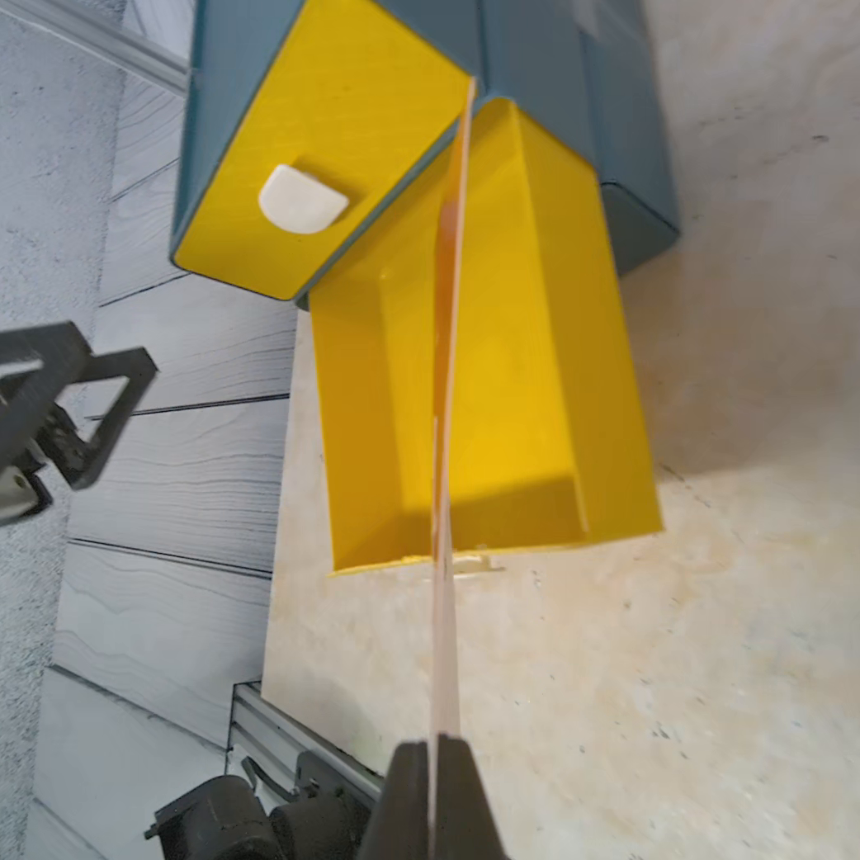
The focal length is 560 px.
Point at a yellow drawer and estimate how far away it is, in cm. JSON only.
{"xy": [356, 101], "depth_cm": 21.9}
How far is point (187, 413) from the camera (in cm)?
70.9
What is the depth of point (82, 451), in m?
0.285
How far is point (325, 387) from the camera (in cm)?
34.3
